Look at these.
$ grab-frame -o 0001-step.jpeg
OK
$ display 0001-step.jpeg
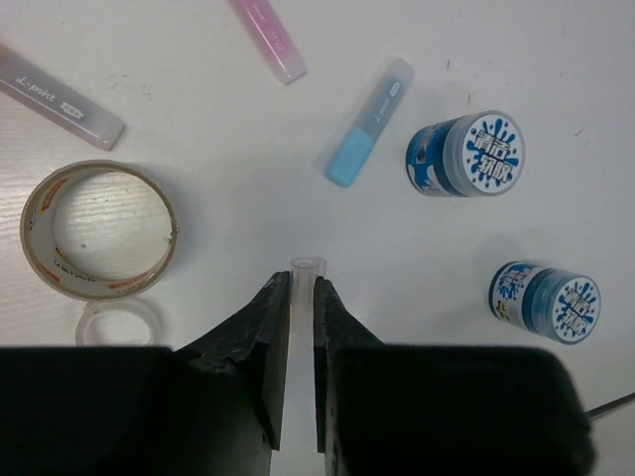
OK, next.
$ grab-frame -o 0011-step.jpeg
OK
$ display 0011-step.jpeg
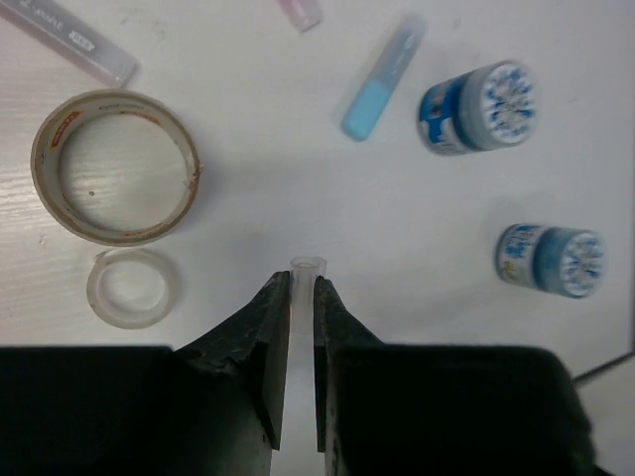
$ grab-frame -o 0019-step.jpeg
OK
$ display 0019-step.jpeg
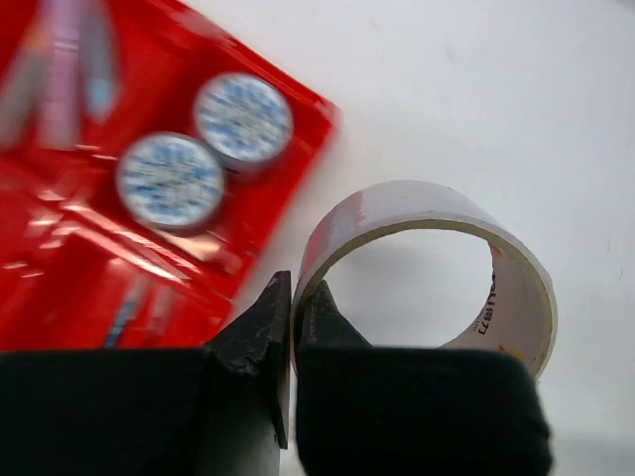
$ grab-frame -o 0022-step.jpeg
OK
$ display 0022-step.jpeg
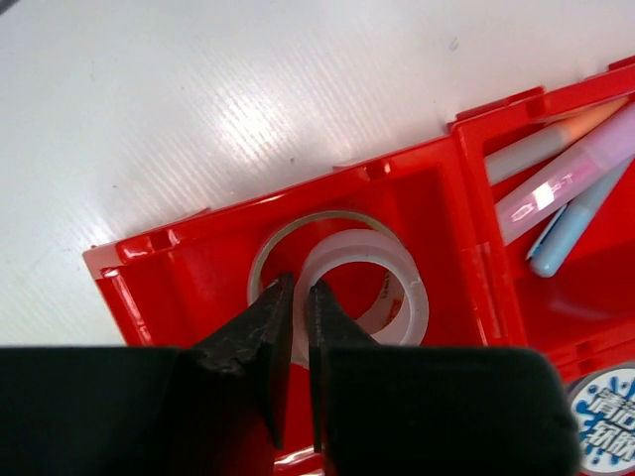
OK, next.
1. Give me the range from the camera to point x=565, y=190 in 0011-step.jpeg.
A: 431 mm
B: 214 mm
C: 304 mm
A
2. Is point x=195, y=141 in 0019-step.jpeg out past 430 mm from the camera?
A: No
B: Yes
A
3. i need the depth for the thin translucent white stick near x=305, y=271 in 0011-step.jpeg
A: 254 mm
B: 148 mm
B
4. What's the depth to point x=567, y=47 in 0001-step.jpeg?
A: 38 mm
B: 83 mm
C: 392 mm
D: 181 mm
C
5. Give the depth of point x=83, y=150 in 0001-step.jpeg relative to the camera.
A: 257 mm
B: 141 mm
A
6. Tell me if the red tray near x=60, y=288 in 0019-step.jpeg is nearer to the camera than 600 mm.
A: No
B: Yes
B
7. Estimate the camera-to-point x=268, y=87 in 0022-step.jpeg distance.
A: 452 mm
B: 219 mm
B
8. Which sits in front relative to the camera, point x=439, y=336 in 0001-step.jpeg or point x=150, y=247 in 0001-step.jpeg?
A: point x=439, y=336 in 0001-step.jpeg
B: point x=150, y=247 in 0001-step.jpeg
B
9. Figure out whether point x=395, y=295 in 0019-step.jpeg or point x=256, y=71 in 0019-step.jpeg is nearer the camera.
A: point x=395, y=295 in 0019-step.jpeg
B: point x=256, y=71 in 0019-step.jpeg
B
